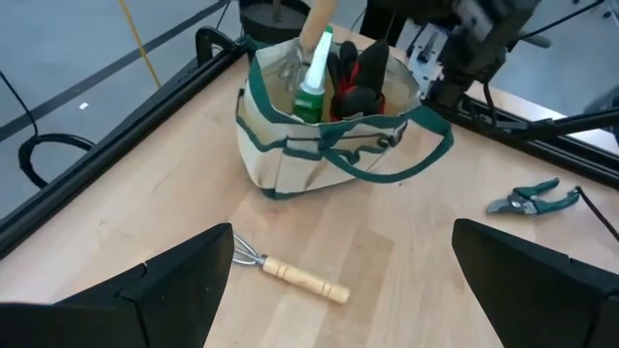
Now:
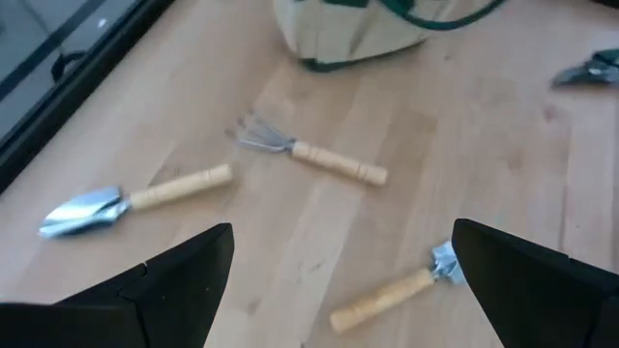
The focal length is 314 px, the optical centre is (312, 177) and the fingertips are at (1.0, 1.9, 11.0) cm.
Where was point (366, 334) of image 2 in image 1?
out of view
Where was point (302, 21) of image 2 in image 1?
[264, 164]
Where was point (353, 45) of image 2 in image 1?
[308, 182]
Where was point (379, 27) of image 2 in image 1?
[328, 171]
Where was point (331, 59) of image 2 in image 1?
[289, 190]
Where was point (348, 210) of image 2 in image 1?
[313, 325]
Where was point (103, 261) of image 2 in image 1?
out of view
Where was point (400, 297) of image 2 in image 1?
out of view
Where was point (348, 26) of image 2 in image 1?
[304, 171]
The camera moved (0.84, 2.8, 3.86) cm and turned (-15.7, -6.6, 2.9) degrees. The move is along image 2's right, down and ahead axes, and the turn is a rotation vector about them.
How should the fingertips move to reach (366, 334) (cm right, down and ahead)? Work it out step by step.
Match in image 1: out of view, so can't triangulate
Depth ≈ 25.0 cm
Right of the camera = (x - centre x) · depth / focal length = (366 - 312) · 25.0 / 314 = 4.3 cm
Down from the camera = (y - centre y) · depth / focal length = (334 - 177) · 25.0 / 314 = 12.5 cm
Offset = (right, down, depth) - fingertips = (4.3, 12.5, 25.0) - (1.0, 1.9, 11.0) = (3.3, 10.6, 14.0) cm
Between the fingers? no
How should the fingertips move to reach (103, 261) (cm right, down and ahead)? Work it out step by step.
Match in image 1: out of view, so can't triangulate
Depth ≈ 26.0 cm
Right of the camera ≈ -17.5 cm
Down from the camera ≈ 7.1 cm
Offset = (right, down, depth) - fingertips = (-17.5, 7.1, 26.0) - (1.0, 1.9, 11.0) = (-18.5, 5.2, 15.0) cm
Between the fingers? no
